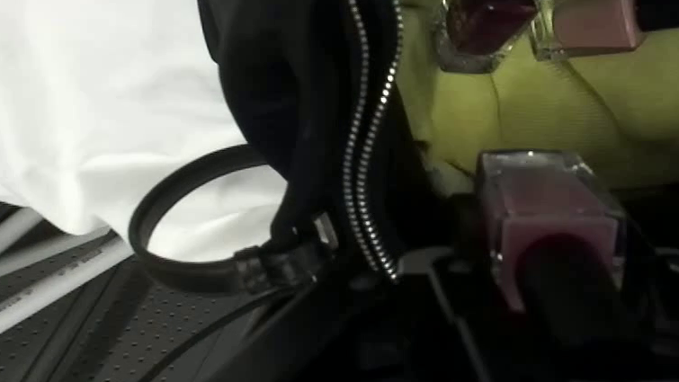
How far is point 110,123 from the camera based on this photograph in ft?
1.305

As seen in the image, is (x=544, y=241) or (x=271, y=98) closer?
(x=544, y=241)

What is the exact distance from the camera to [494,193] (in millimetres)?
147

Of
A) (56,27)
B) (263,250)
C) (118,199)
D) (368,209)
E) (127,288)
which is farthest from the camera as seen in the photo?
(127,288)

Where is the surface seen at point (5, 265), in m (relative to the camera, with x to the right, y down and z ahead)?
(-0.507, 0.112, 1.090)

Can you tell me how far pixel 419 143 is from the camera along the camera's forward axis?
29.6cm

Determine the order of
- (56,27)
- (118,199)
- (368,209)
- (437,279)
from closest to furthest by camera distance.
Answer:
1. (437,279)
2. (368,209)
3. (56,27)
4. (118,199)

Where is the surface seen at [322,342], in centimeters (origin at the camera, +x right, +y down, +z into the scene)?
(-0.2, 2.3, 10.5)

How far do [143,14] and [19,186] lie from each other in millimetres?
153

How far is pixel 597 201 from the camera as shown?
142 mm

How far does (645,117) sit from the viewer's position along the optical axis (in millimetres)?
281

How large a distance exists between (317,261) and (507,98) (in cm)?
12.2

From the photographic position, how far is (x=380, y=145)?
18.2 cm

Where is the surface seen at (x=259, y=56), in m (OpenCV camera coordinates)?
(-0.022, -0.038, 0.185)

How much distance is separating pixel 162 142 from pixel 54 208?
3.77 inches

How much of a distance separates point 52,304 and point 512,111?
2.711 ft

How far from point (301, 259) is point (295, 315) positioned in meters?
0.113

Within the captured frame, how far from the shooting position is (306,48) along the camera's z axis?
170 mm

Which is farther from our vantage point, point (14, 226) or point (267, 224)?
point (14, 226)

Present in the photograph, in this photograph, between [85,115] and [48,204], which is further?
[48,204]

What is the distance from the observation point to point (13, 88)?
1.332 ft

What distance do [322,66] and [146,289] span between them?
35.26 inches

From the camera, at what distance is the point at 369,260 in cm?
18.9
